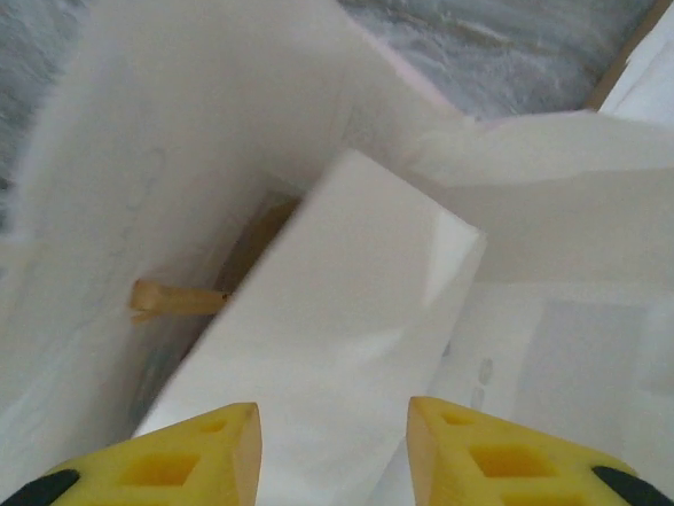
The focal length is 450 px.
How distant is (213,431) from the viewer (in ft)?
0.251

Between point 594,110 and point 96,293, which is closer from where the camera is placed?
point 96,293

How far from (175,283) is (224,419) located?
127mm

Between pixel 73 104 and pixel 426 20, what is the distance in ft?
1.263

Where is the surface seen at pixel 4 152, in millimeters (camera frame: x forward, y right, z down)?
(354, -270, -82)

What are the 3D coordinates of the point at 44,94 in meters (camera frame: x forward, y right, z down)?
(0.360, -0.241, -0.130)

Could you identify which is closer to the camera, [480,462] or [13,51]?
[480,462]

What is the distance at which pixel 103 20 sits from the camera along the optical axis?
0.069m

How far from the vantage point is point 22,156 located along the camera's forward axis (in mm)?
355

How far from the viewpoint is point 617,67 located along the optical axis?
1.224ft

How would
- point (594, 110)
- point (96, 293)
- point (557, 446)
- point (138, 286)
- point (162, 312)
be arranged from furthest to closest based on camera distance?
point (594, 110) → point (162, 312) → point (138, 286) → point (96, 293) → point (557, 446)

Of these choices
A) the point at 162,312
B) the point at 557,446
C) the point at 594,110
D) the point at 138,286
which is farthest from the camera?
the point at 594,110

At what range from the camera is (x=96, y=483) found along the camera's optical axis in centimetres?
6.0

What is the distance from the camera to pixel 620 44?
0.400m

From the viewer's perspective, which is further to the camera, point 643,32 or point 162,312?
point 643,32

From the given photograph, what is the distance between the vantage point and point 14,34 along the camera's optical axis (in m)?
0.362

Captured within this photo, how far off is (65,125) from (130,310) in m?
0.104

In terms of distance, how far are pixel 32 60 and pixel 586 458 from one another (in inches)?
17.87

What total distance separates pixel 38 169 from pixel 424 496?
8.4 centimetres

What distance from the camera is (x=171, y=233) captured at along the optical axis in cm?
15.2

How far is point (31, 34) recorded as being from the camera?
36.3 centimetres

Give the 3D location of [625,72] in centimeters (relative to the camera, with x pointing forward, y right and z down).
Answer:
(35.7, 23.0, -14.4)

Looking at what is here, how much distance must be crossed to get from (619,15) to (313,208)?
0.441 m
